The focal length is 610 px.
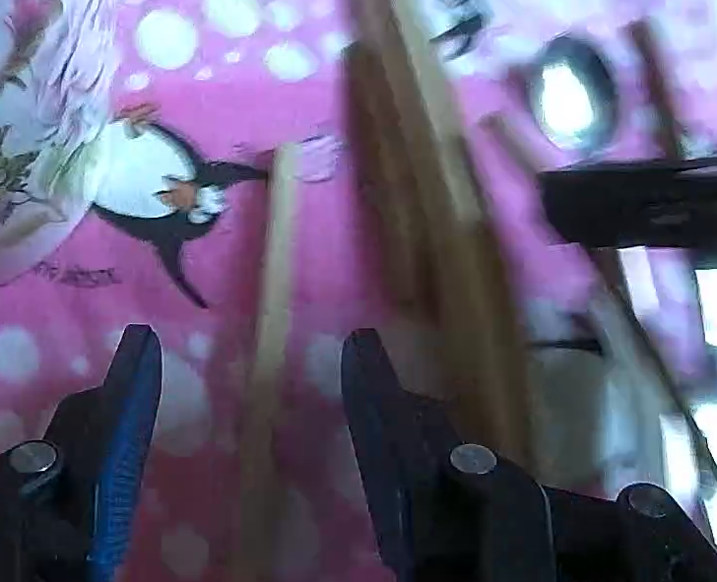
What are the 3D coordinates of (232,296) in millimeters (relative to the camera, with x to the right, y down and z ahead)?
(-29, 2, 141)

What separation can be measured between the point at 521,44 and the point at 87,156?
0.152 m

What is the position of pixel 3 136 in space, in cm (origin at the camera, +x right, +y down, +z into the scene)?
(-5.7, -2.4, 8.4)

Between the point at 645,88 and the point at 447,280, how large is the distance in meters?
0.128

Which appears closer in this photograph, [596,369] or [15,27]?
[15,27]

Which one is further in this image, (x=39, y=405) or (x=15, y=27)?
(x=39, y=405)

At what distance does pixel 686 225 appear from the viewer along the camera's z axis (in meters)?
0.110

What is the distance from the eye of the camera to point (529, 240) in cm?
16.7

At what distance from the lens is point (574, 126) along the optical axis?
0.188 m

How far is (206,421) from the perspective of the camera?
12.9 centimetres

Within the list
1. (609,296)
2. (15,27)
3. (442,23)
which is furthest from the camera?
(442,23)

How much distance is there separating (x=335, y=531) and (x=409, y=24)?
153 mm

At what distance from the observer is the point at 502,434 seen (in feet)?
0.447

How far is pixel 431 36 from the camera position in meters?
0.189

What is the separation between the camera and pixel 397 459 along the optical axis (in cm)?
8.7

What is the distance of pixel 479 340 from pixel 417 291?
0.020m

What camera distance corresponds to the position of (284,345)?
5.49 inches

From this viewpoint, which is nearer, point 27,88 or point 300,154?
point 27,88

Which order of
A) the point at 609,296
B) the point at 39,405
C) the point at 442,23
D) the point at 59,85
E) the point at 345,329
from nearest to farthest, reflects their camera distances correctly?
the point at 59,85 < the point at 39,405 < the point at 345,329 < the point at 609,296 < the point at 442,23

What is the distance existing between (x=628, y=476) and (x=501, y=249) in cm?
7.1

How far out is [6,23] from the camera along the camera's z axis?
0.213ft

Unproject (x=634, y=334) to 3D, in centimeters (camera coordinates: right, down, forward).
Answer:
(8.1, 1.5, 16.4)

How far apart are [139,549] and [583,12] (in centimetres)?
23.4
